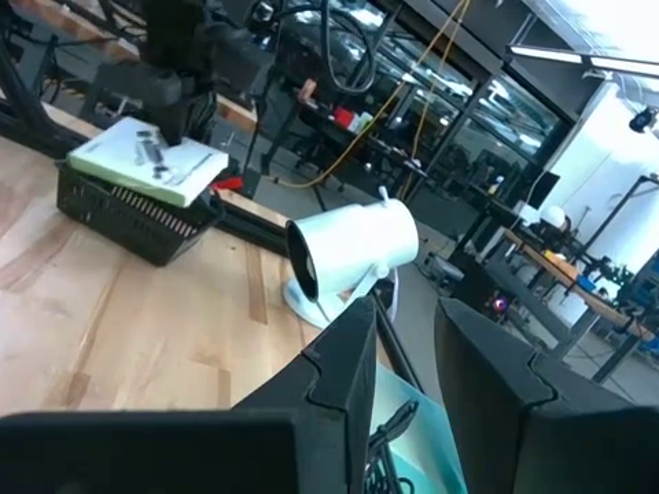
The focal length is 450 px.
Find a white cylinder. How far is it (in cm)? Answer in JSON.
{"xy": [356, 238], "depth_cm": 54.9}
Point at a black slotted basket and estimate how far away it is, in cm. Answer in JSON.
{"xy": [158, 228], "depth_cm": 47.9}
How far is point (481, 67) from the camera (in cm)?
421.7
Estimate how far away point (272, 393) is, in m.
0.063
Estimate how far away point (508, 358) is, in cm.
7.3
